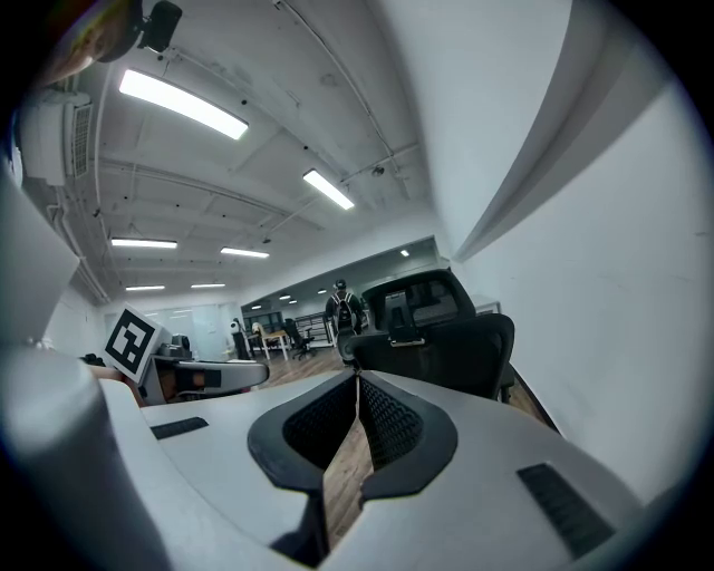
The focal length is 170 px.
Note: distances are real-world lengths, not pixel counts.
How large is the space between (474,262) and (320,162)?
2770 millimetres

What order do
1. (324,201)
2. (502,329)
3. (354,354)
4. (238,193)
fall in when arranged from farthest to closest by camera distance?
(324,201) > (238,193) > (354,354) > (502,329)

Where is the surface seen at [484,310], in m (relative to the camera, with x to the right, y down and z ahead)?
(1.282, 0.267, 1.475)

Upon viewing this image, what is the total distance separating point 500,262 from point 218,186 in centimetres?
387.0

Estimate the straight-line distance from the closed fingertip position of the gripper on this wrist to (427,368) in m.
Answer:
0.407

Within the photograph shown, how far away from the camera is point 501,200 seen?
0.813m

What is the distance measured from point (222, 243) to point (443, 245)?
5.668 meters

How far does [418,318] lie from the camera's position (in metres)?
0.440

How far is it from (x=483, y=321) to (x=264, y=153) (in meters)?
2.868

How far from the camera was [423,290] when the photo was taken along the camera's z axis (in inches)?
16.74

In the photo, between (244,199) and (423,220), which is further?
(423,220)

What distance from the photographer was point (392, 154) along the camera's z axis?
2100 mm

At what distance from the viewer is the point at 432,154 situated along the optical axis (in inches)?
65.02

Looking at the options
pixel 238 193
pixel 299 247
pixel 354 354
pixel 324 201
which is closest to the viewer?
pixel 354 354

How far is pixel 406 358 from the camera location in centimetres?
43.6

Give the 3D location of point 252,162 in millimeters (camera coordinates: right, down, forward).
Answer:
(-1515, -1746, 1855)

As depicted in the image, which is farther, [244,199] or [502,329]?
[244,199]

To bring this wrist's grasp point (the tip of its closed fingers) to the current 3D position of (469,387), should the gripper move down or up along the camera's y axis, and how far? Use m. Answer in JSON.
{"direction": "down", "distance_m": 0.238}

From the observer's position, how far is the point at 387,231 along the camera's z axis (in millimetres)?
3843

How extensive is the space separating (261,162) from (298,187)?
2.902 feet

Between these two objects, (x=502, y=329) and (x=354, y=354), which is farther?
(x=354, y=354)

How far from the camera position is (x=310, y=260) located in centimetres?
479.0

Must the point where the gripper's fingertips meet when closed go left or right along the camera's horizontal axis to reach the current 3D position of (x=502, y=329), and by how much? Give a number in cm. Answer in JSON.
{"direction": "right", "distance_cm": 33.6}

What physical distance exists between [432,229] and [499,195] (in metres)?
2.867

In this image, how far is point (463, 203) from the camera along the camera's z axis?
4.416ft

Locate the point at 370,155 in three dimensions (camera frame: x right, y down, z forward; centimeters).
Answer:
(18.9, -203.2, 227.2)

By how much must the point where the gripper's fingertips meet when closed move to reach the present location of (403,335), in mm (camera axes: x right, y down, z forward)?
(113, 68, 278)
